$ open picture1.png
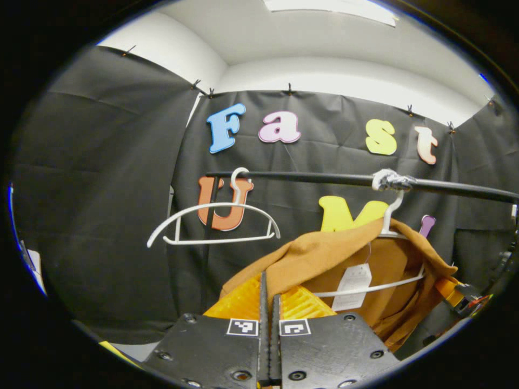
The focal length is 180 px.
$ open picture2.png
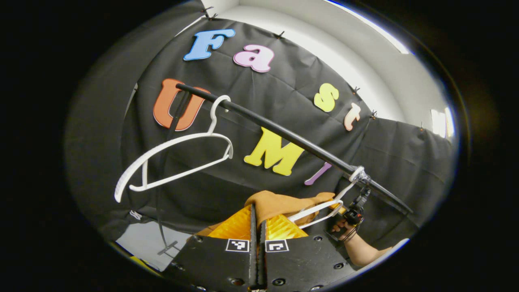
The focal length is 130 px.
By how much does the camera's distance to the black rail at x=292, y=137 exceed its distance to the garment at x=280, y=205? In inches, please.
2.2 inches.

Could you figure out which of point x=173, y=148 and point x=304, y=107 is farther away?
Point x=304, y=107.

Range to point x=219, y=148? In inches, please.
25.9 inches.

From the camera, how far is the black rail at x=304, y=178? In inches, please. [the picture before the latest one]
10.2 inches.

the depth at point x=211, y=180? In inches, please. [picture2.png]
28.1 inches.

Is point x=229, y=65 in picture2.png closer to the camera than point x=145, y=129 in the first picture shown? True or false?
True.

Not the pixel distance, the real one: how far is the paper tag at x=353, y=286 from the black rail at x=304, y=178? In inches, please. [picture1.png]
7.6 inches.

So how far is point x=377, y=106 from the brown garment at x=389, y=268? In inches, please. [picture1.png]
38.0 inches.

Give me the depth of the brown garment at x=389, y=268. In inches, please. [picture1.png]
6.7 inches.

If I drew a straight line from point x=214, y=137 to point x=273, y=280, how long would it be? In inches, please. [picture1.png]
35.7 inches.

